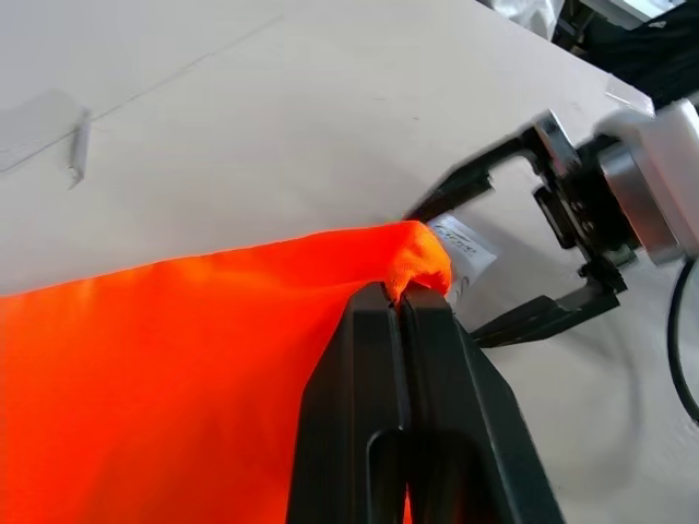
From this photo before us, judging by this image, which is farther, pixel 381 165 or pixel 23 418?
pixel 381 165

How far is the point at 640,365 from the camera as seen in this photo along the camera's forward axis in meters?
0.242

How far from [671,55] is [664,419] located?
0.920 m

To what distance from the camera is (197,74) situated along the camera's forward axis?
0.904 ft

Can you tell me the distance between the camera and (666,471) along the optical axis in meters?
0.206

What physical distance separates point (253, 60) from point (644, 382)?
321 millimetres

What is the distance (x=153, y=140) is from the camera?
0.229 metres

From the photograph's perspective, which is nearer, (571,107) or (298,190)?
(298,190)

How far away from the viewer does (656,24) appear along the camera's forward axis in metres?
0.884

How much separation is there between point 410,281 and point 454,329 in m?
0.025

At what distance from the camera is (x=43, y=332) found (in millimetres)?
154

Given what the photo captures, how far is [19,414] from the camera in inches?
5.52

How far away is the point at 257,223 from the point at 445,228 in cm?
11.0

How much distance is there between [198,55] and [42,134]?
0.122 metres

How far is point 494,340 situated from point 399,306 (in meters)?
0.126

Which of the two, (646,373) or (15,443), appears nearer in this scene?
(15,443)

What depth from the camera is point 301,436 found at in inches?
2.39

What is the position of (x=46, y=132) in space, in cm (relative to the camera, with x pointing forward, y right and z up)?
(21.0, -15.0, 6.5)

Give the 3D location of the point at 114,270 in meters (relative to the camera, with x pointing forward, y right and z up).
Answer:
(0.177, -0.097, -0.002)

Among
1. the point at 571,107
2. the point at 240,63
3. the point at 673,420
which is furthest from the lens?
the point at 571,107

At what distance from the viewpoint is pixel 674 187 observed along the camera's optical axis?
144 millimetres

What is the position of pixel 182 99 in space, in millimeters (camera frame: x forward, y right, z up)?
(257, -100, 99)

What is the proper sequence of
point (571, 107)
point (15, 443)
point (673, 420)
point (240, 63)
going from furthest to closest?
point (571, 107) > point (240, 63) > point (673, 420) > point (15, 443)
